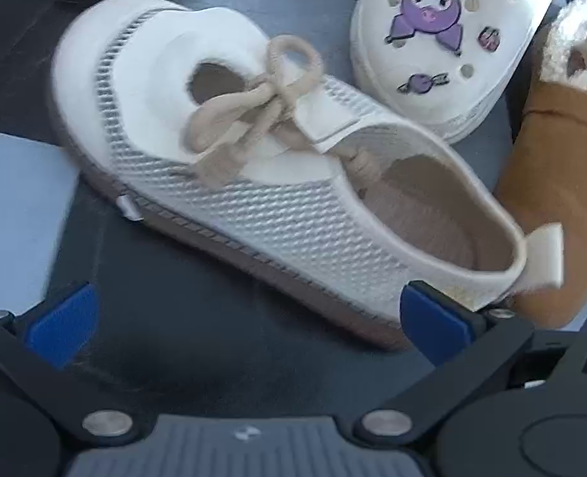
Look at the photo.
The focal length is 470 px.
### Camera distance of the point at (407, 403)?
7.2 cm

### What's the 3D distance the point at (220, 432) to the point at (95, 84)?
17.8 cm

### Calculate the distance from the point at (76, 144) to the point at (377, 370).
19.3 cm

### Is the point at (347, 4) nearer the camera than the point at (377, 370), or is it the reverse?
The point at (377, 370)

### Give the depth of the point at (247, 298) relative to the camera.
24.7 cm

### Quick one: depth of the point at (95, 84)?
19.2 cm

### camera to the point at (220, 432) distance pls
6.3 cm

